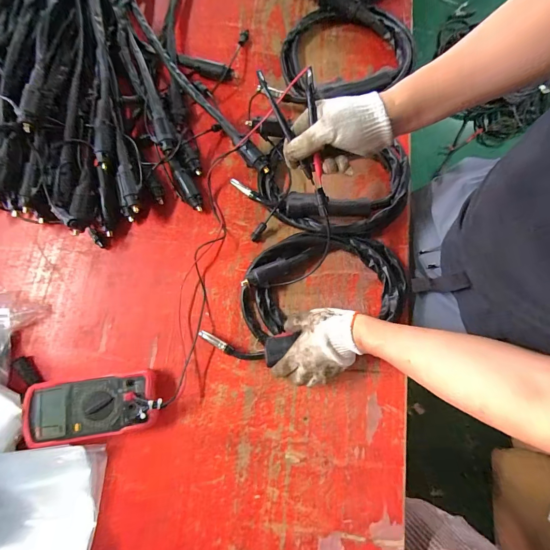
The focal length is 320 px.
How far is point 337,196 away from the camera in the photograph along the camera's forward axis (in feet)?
2.162

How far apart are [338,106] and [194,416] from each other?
0.532 metres

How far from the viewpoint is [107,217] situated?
0.601 m

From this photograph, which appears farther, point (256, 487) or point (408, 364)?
point (256, 487)

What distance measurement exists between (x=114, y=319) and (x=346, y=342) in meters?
0.414

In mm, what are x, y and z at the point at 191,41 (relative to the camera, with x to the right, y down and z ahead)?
(-184, -513, 710)

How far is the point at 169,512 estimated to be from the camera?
0.530 m

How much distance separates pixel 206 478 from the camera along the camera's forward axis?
54.3 centimetres

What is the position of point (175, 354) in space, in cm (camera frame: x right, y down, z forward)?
(-18.0, 14.4, 58.5)

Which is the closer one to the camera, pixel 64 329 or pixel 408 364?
pixel 408 364

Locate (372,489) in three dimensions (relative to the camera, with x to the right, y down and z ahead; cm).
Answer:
(16.6, 36.3, 54.7)

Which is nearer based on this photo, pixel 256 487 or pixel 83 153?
pixel 256 487

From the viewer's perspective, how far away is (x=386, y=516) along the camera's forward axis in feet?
1.764

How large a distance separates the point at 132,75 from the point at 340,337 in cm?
64.2

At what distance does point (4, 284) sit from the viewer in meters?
0.593

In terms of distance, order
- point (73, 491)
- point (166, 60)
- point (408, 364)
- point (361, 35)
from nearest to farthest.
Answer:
point (408, 364)
point (73, 491)
point (166, 60)
point (361, 35)

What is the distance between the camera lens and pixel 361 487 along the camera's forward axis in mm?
547

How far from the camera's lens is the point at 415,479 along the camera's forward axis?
4.170ft

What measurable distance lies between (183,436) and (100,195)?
0.457 m

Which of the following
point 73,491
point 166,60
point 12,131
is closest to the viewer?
point 73,491

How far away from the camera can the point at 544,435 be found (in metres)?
0.285

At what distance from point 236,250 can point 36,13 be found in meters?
0.615

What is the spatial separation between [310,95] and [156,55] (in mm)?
452
